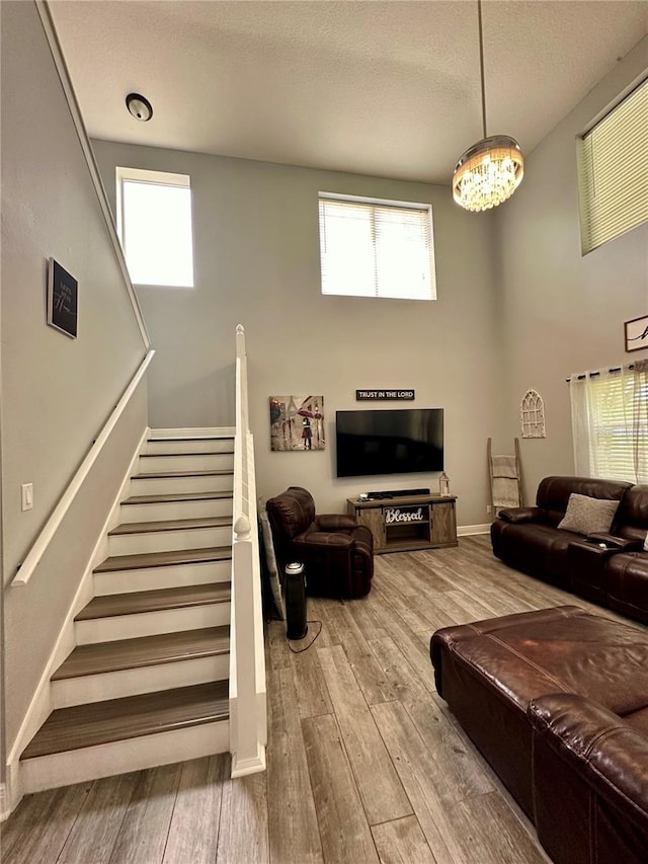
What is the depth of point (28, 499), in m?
1.647
